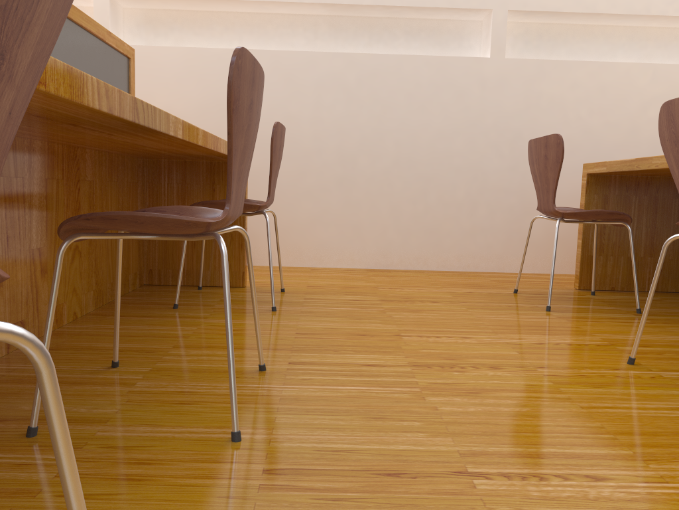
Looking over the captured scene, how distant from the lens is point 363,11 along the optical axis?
3373 millimetres

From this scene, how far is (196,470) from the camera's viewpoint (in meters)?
0.93

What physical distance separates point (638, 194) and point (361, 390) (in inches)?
83.0

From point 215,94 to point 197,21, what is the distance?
20.4 inches

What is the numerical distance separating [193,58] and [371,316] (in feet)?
6.47

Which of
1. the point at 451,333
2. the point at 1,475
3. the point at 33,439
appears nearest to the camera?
the point at 1,475

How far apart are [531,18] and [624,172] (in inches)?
53.4

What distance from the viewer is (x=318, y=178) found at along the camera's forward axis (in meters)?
3.35

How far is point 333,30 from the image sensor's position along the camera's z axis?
11.4 ft

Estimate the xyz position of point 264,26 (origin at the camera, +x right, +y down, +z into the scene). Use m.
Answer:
(-0.44, -1.34, 3.46)

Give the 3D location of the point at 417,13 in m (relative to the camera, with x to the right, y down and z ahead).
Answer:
(0.45, -1.39, 3.38)

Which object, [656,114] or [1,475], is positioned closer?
[1,475]

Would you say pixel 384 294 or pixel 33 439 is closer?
pixel 33 439

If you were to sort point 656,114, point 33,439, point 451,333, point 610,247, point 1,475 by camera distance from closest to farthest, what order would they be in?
1. point 1,475
2. point 33,439
3. point 451,333
4. point 610,247
5. point 656,114

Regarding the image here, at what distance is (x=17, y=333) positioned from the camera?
1.21 ft

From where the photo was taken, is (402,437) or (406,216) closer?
(402,437)

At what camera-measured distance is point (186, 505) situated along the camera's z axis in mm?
822

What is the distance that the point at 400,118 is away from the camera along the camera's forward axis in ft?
10.9

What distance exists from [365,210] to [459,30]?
1214 millimetres

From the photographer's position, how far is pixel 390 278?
305 cm

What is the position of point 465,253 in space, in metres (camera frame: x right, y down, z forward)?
(0.73, -0.01, 3.41)

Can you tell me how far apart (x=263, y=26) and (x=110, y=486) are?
10.2 feet

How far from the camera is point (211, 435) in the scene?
106cm
